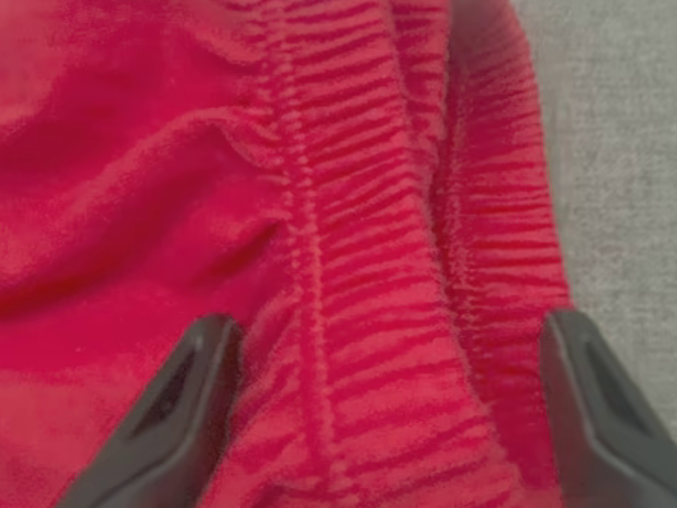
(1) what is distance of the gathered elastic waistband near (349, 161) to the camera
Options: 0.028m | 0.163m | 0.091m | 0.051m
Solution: 0.091m
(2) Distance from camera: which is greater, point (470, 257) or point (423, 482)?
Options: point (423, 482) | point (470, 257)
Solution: point (470, 257)
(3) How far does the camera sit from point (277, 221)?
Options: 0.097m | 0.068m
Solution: 0.097m
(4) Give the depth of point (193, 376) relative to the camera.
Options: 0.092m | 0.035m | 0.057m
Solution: 0.092m
